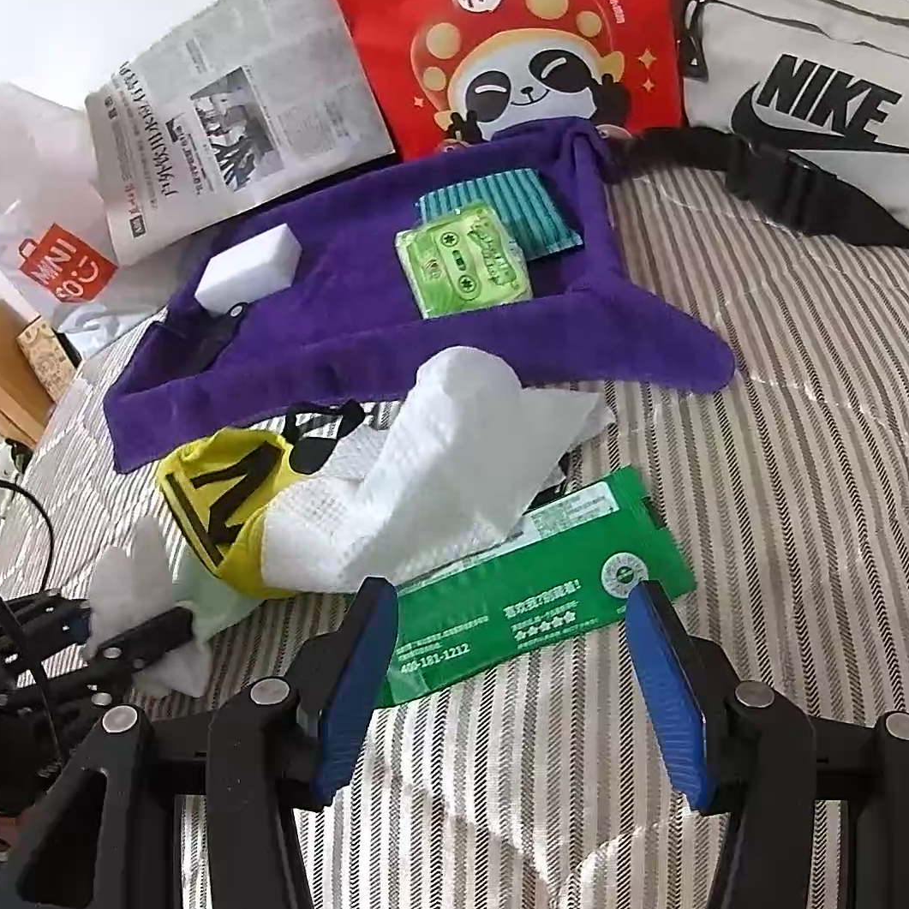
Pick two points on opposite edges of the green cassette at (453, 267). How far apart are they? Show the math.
Physical span ≈ 6.0 cm
Edges: (409, 285), (517, 244)
Span in the image = sqrt((517 - 409)^2 + (285 - 244)^2) = 116 px
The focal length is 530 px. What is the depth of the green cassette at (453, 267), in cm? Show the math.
Distance = focal length * physical span / span in the image = 530 * 6.0 / 116 = 27.4 cm
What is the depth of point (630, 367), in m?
0.229
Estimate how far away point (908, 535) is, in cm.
16.0
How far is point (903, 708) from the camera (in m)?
0.127
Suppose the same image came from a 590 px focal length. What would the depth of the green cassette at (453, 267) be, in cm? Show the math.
Distance = focal length * physical span / span in the image = 590 * 6.0 / 116 = 30.5 cm
